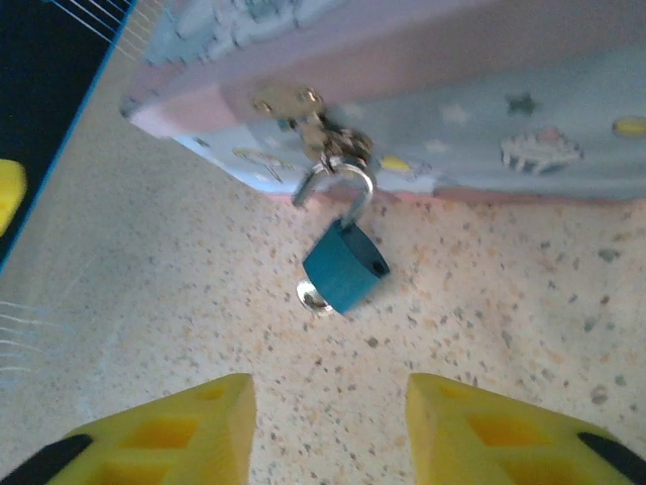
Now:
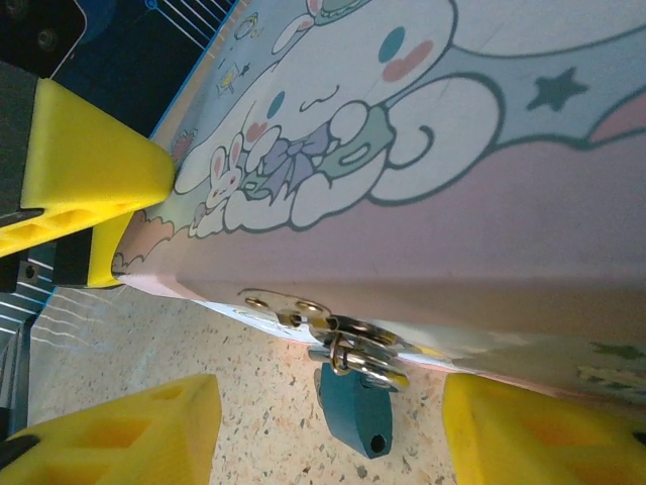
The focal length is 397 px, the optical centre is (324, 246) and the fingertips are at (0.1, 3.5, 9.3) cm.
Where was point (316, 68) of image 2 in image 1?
out of view
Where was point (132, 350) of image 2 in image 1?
[99, 335]
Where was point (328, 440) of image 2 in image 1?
[334, 330]
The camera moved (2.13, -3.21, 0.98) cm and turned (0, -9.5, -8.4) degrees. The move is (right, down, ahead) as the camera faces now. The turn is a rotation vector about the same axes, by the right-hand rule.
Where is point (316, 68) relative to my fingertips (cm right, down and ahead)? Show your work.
Match in image 1: out of view, so can't triangulate
Depth by eye: about 8.3 cm
Right of the camera = (x - centre x) * depth / focal length = (316 - 324) * 8.3 / 397 = -0.2 cm
Down from the camera = (y - centre y) * depth / focal length = (68 - 246) * 8.3 / 397 = -3.7 cm
From the fingertips = (right, down, depth) - fingertips = (-0.2, -3.7, 8.3) - (0.1, 3.5, 9.3) = (-0.3, -7.2, -1.0) cm
Would the fingertips close on that exact spot? no
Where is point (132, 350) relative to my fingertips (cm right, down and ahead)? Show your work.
Match in image 1: (99, 335)
Lens distortion: small
Without the rotation = (99, 335) rotated by (0, 9.5, 8.4) degrees = (170, 302)
Disparity in y = 302 - 350 = -48 px
Pixels from centre = 302 - 246 = 56 px
Depth = (focal length * move down - pixels from centre * move ahead) / disparity = (397 * (-3.21) - 56 * 0.98) / (-48) = (-1274.37 - 54.88) / (-48) = -1329.25 / (-48) = 27.7 cm
Right of the camera = (x - centre x) * depth / focal length = (132 - 324) * 27.7 / 397 = -13.4 cm
Down from the camera = (y - centre y) * depth / focal length = (350 - 246) * 27.7 / 397 = 7.3 cm
From the fingertips = (right, down, depth) - fingertips = (-13.4, 7.3, 27.7) - (0.1, 3.5, 9.3) = (-13.5, 3.8, 18.4) cm
Would the fingertips close on that exact spot? no
